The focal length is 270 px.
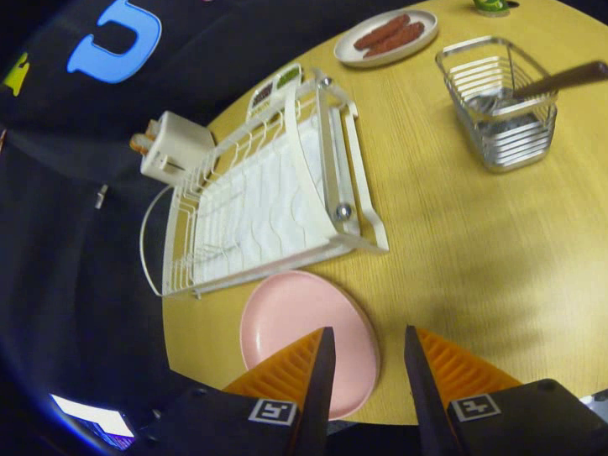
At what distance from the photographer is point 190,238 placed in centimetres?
55.3

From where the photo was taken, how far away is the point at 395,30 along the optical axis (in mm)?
329

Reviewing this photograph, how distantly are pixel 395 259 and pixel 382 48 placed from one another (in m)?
0.369

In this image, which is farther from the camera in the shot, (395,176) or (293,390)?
(395,176)

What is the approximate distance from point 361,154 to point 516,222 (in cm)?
20.2

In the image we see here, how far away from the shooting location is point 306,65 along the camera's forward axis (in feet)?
1.582

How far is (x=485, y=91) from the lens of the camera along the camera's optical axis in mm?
202

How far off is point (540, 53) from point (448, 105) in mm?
170

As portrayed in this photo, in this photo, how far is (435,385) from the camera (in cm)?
7.6

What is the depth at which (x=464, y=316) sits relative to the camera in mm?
194

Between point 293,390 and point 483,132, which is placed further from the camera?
point 483,132

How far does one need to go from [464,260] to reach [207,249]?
1.375ft

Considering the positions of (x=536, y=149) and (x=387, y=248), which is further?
(x=387, y=248)

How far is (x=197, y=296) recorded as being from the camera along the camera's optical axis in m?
0.498

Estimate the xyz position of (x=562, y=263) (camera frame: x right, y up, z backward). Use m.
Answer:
(0.197, -0.034, -0.143)

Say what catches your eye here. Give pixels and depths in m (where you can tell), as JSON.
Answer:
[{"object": "wire basket", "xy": [501, 113]}, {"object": "white dish rack", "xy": [262, 197], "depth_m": 0.404}, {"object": "pink plate", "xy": [296, 318], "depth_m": 0.308}, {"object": "spoon", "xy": [563, 78]}, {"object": "counter", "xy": [582, 248], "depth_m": 0.131}]

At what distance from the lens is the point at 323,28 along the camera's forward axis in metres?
0.509

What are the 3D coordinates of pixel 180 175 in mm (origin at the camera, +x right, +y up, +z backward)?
(-274, 124, -550)
